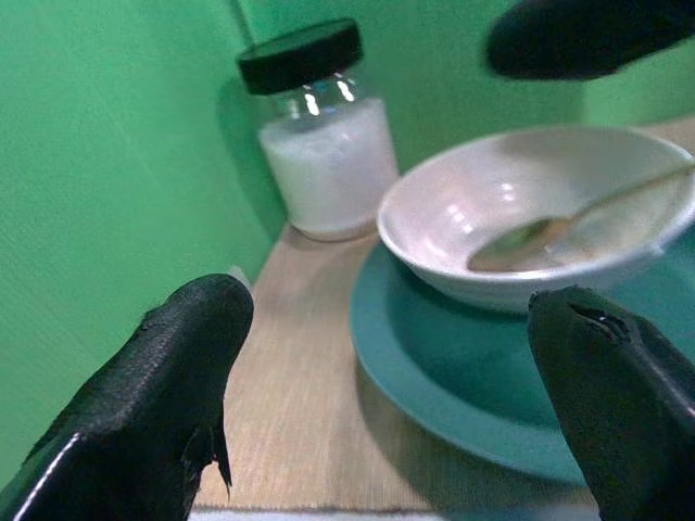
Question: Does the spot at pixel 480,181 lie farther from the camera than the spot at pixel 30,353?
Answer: yes

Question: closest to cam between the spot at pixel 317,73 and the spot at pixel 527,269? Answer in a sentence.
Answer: The spot at pixel 527,269 is nearer.

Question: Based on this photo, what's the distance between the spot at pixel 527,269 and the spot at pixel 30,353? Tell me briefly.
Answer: Just about 0.262 m.

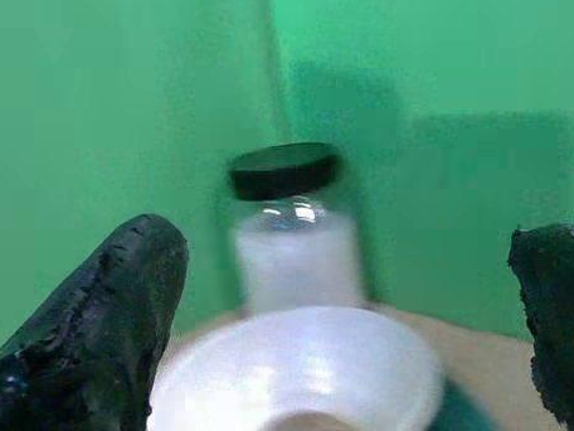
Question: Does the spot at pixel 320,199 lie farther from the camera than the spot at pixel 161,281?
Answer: yes

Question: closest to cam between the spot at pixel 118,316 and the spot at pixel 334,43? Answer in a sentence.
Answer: The spot at pixel 118,316 is nearer.

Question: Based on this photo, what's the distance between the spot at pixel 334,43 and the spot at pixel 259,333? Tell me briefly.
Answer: Just about 0.251 m.

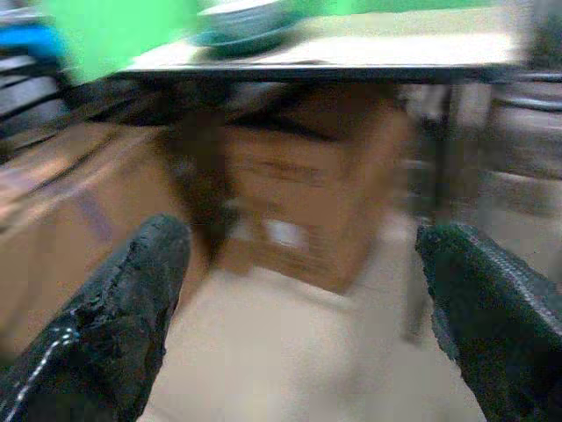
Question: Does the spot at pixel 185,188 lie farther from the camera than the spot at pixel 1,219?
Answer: yes

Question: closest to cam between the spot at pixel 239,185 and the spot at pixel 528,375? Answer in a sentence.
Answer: The spot at pixel 528,375 is nearer.

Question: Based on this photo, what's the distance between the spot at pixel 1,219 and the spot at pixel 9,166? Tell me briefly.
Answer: Just about 0.246 m.

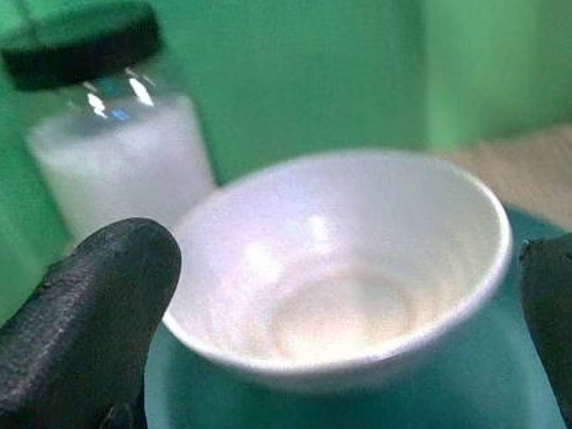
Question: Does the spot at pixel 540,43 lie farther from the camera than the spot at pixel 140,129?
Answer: yes

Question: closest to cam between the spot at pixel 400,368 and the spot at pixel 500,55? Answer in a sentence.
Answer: The spot at pixel 400,368 is nearer.

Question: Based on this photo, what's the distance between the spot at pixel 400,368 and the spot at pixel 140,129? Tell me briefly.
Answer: Just about 0.207 m.

